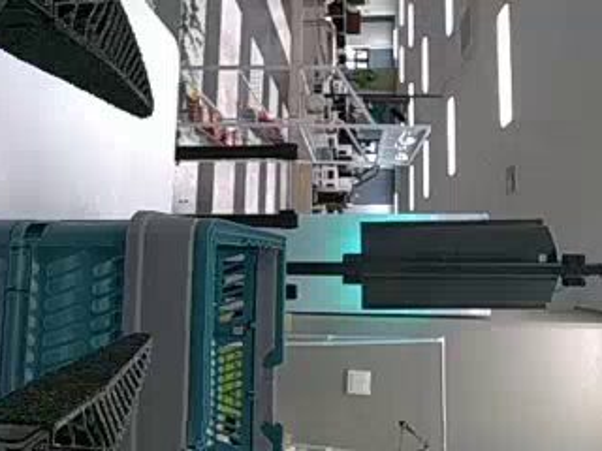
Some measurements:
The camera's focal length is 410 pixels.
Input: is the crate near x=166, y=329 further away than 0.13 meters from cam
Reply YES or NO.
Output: YES
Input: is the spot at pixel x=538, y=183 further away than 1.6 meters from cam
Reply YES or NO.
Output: YES
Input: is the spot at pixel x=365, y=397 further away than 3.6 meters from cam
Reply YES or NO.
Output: NO
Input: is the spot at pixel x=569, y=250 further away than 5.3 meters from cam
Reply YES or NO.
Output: NO
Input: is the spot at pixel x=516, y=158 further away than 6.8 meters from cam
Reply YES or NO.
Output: NO
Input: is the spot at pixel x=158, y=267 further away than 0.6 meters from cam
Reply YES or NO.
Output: NO
